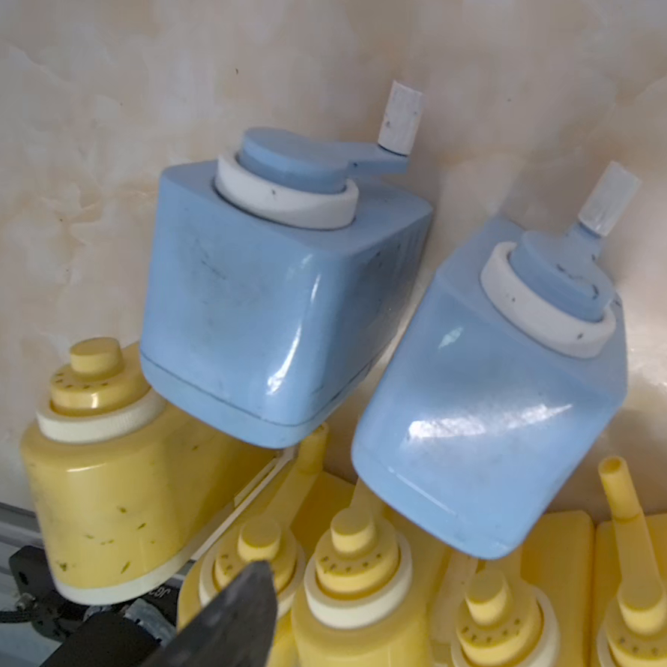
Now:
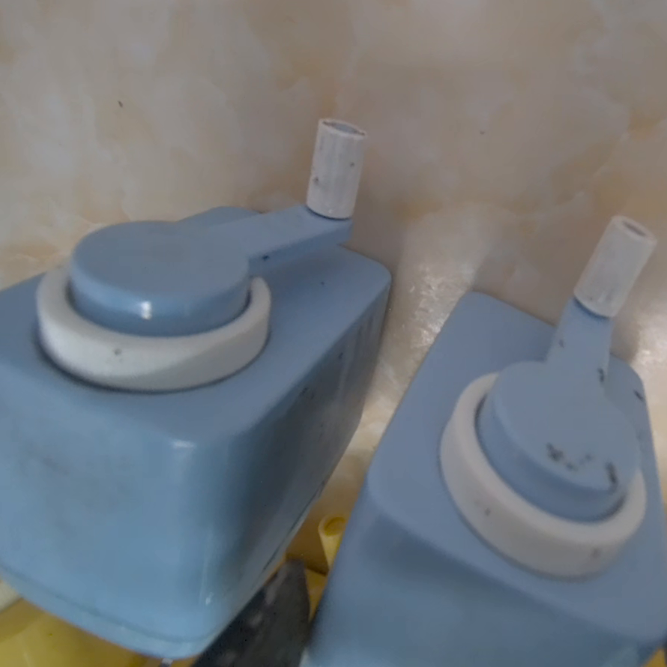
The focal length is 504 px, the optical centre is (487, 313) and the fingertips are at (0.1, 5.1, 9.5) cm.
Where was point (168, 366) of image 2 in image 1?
[301, 209]
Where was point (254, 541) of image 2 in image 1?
[332, 366]
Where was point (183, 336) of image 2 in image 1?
[311, 193]
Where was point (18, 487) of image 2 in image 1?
[187, 294]
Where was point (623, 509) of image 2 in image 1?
[602, 322]
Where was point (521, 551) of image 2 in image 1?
[534, 324]
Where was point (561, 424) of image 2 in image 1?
[566, 259]
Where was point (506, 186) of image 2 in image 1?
[524, 141]
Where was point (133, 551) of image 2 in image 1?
[261, 343]
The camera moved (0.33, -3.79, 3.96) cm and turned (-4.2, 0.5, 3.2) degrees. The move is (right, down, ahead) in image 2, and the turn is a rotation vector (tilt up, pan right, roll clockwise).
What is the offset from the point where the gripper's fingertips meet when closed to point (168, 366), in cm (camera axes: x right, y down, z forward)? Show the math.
Match in image 1: (301, 209)
Lens distortion: small
Without the rotation = (301, 209) rotated by (4.2, -0.5, -3.2) degrees = (286, 180)
Disparity in y = 180 - 366 = -186 px
Pixels from centre = 180 - 313 = -133 px
Depth = (focal length * move down - pixels from centre * move ahead) / disparity = (504 * (-3.79) - (-133) * 3.96) / (-186) = (-1910.16 - (-526.68)) / (-186) = -1383.48 / (-186) = 7.4 cm
Right of the camera = (x - centre x) * depth / focal length = (168 - 487) * 7.4 / 504 = -4.7 cm
Down from the camera = (y - centre y) * depth / focal length = (366 - 313) * 7.4 / 504 = 0.8 cm
Offset = (right, down, depth) - fingertips = (-4.7, 0.8, 7.4) - (0.1, 5.1, 9.5) = (-4.8, -4.3, -2.1) cm
Would the fingertips close on that exact spot? no
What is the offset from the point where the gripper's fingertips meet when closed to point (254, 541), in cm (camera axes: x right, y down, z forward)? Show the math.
Match in image 1: (332, 366)
Lens distortion: small
Without the rotation = (332, 366) rotated by (4.2, -0.5, -3.2) degrees = (330, 338)
Disparity in y = 338 - 541 = -203 px
Pixels from centre = 338 - 313 = 25 px
Depth = (focal length * move down - pixels from centre * move ahead) / disparity = (504 * (-3.79) - 25 * 3.96) / (-203) = (-1910.16 - 99) / (-203) = -2009.16 / (-203) = 9.9 cm
Right of the camera: about -4.6 cm
Down from the camera: about 4.2 cm
Offset = (right, down, depth) - fingertips = (-4.6, 4.2, 9.9) - (0.1, 5.1, 9.5) = (-4.7, -0.9, 0.4) cm
Would the fingertips close on that exact spot? maybe
